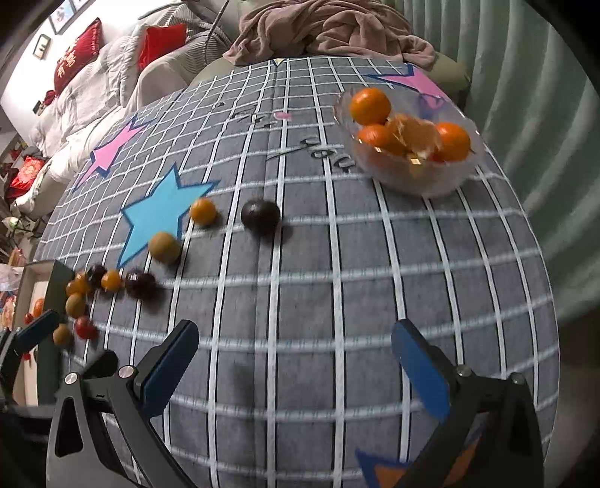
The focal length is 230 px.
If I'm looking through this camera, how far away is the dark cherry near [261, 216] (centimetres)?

About 15.1 cm.

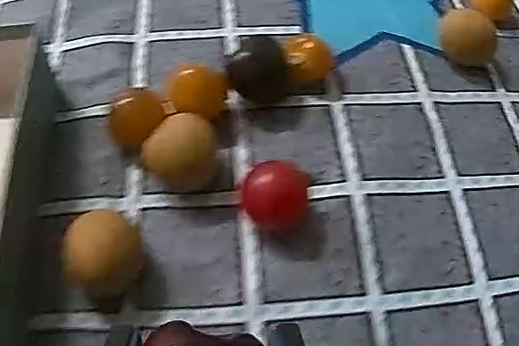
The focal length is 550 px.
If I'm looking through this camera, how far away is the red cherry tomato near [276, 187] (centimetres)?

About 17.2 cm.

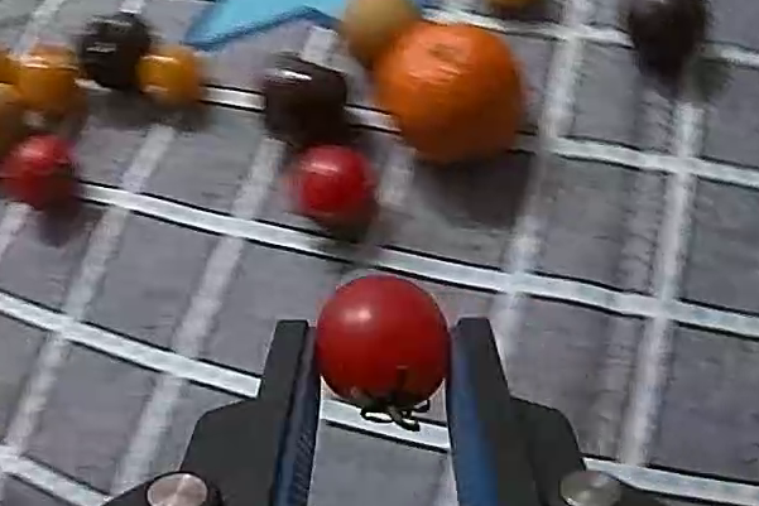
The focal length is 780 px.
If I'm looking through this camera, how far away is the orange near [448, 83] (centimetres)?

About 19.5 cm.

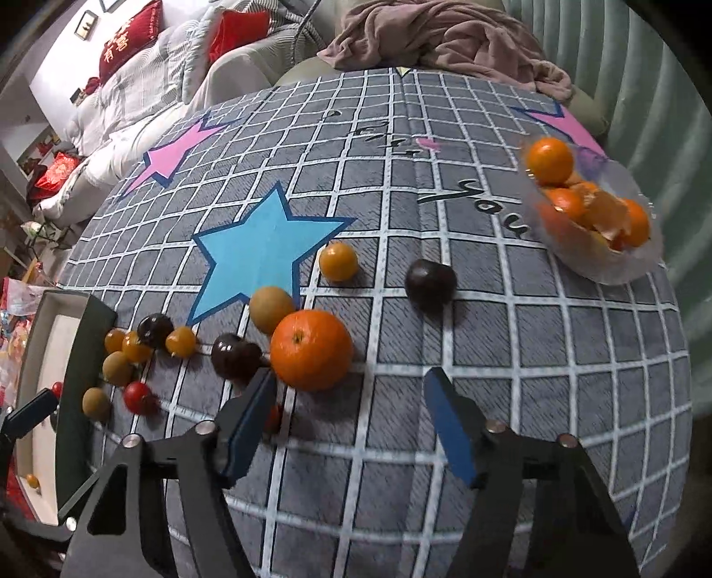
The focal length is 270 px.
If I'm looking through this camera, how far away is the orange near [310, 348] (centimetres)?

About 11.1 cm.

